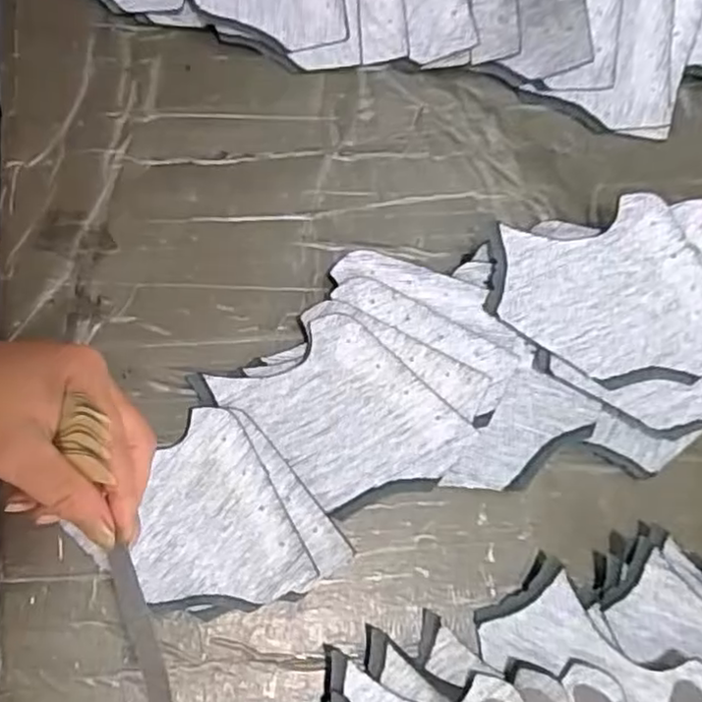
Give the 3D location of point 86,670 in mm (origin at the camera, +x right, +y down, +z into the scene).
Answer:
(-133, 161, 311)

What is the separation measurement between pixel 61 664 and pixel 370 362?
0.738 feet

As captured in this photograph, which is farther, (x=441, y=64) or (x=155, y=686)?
(x=441, y=64)

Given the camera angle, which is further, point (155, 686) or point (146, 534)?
point (146, 534)

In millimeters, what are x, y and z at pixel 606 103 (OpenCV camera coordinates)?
(141, -144, 463)

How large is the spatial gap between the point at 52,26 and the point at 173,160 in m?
0.119

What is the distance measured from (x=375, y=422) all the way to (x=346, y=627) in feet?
0.351

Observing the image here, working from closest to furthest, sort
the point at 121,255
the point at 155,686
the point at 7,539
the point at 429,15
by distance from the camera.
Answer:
the point at 155,686
the point at 7,539
the point at 121,255
the point at 429,15

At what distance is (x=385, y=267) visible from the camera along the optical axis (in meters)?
0.397

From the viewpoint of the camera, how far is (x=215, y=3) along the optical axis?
0.413m

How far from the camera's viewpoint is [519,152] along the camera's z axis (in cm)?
44.8

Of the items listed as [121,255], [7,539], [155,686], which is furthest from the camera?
[121,255]

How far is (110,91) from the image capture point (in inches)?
15.52

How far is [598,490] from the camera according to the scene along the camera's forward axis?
1.319 ft

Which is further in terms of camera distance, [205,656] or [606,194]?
[606,194]

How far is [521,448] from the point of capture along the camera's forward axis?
0.389 m

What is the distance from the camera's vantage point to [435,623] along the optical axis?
36.1cm

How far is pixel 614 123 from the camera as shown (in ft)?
1.522

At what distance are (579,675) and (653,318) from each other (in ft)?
0.631

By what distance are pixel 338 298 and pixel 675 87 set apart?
0.804ft

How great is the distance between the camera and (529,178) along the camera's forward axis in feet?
1.458

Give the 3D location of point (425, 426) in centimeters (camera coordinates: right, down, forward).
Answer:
(3.4, 4.1, 37.6)

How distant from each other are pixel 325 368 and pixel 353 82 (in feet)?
0.597
